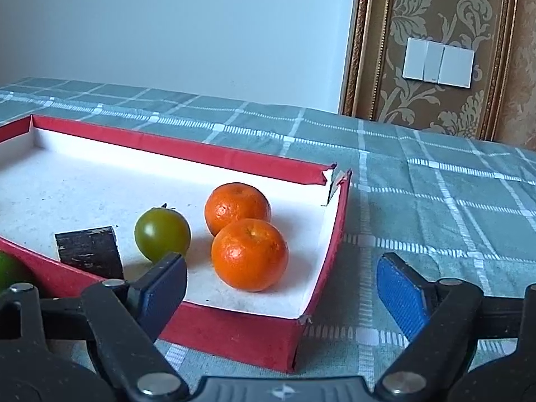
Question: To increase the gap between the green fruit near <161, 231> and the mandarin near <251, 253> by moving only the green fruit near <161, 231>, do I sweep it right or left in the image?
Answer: left

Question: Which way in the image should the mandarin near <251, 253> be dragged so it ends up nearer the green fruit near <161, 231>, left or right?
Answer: left

